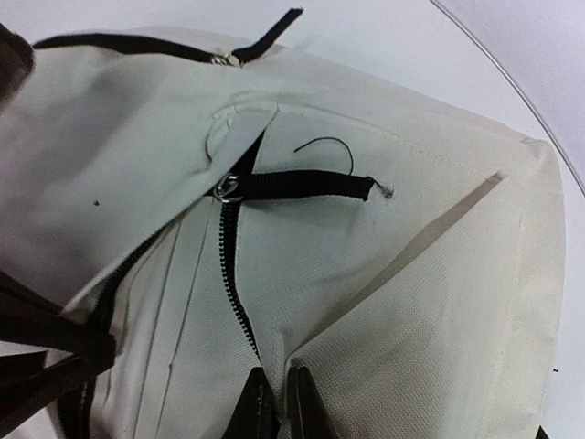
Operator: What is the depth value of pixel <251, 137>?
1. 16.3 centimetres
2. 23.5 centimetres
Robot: 1.
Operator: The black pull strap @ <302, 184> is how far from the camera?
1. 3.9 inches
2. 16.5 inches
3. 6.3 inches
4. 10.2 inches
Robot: 3.
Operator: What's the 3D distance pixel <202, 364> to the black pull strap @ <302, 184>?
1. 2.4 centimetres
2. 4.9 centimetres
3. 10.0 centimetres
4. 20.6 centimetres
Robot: 3.
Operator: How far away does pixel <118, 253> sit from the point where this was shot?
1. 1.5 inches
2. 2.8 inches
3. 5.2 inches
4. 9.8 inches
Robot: 3.
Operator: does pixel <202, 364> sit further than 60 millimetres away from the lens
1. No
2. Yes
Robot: 2.
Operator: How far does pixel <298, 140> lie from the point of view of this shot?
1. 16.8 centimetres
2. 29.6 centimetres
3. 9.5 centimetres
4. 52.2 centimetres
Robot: 1.
